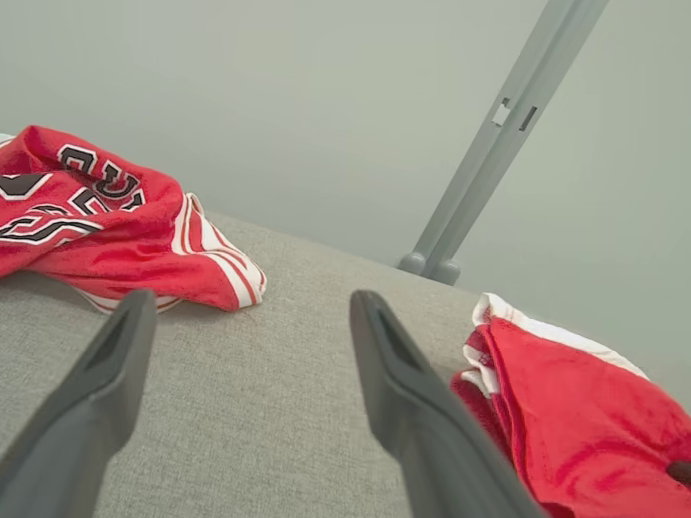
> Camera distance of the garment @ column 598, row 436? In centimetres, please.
29.5
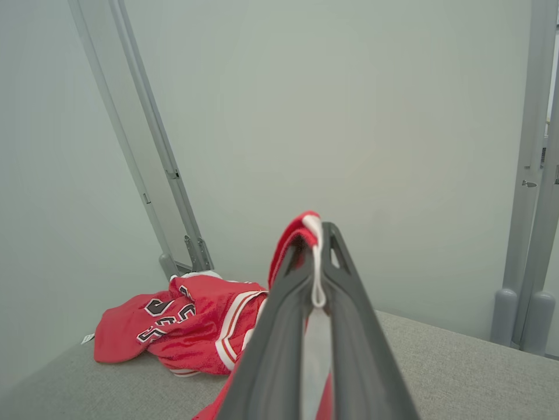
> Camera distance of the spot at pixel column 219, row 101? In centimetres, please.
75.0
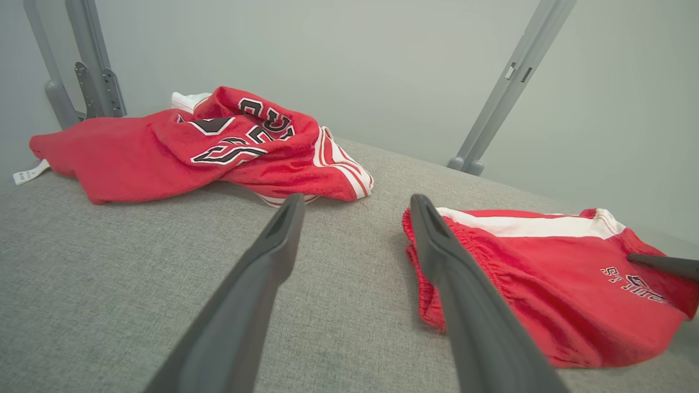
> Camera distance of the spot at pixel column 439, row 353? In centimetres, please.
18.2
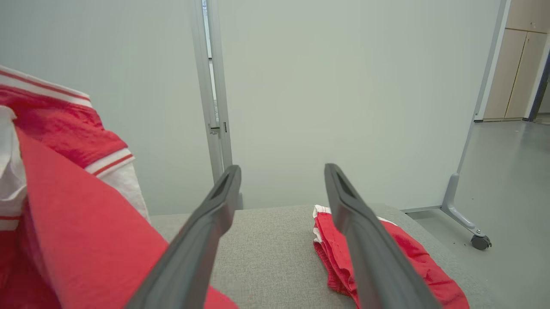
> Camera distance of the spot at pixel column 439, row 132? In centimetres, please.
77.0
